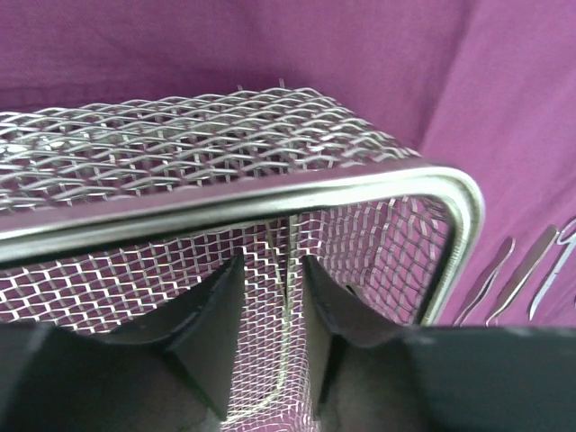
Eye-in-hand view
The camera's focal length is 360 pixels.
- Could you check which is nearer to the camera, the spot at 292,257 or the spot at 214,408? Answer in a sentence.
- Pretty sure it's the spot at 214,408.
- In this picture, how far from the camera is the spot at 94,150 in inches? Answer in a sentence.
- The spot at 94,150 sits about 2.9 inches away.
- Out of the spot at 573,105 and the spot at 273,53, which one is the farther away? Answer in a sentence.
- The spot at 573,105 is the farther one.
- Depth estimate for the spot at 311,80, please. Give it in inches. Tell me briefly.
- About 4.8 inches.
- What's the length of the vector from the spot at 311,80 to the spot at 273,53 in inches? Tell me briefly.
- roughly 0.7 inches
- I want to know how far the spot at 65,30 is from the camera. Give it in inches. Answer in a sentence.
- That's 3.5 inches.
